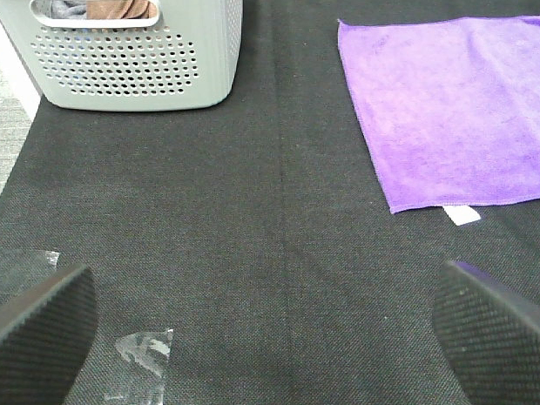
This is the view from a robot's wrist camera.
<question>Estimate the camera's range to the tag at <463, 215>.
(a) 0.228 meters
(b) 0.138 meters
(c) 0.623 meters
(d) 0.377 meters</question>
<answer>d</answer>
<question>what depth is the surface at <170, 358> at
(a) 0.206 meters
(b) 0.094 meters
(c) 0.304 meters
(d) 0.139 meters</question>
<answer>c</answer>
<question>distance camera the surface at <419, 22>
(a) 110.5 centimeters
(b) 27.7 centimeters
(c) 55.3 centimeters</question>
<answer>c</answer>
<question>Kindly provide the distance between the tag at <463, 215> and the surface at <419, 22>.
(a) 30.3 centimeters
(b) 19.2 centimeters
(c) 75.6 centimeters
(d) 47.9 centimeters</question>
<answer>a</answer>
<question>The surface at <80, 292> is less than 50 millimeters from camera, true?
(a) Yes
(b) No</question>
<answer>b</answer>
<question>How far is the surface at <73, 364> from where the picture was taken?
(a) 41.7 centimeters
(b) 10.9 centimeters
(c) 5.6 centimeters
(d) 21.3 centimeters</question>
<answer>b</answer>
